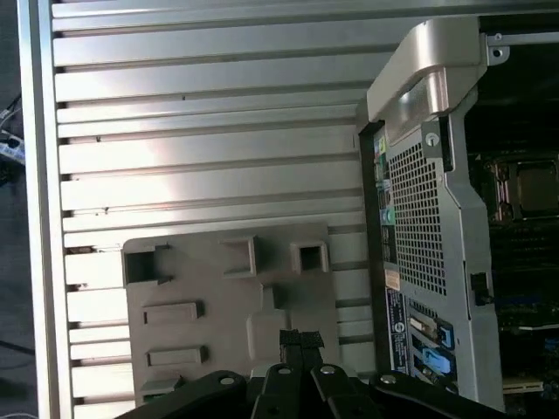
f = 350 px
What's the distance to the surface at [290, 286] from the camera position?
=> 36.4 cm
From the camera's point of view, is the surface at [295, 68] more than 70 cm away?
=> no
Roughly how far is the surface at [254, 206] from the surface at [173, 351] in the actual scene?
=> 17.0 cm
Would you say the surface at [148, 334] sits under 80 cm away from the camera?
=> yes
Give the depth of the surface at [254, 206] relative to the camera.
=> 37.3 cm
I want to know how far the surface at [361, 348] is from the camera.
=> 36.9 cm
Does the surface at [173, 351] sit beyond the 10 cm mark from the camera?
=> yes
